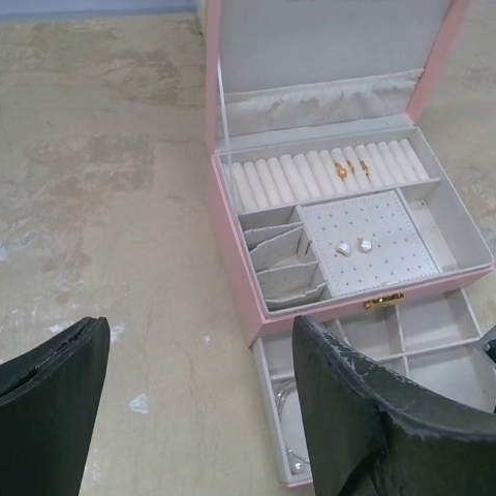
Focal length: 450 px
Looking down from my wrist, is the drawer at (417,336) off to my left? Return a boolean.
false
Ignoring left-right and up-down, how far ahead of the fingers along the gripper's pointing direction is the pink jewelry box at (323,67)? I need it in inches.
around 12.6 inches
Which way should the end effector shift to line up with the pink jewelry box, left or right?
right
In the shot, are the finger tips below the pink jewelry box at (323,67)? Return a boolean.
true
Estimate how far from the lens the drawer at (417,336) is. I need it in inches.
around 17.4 inches
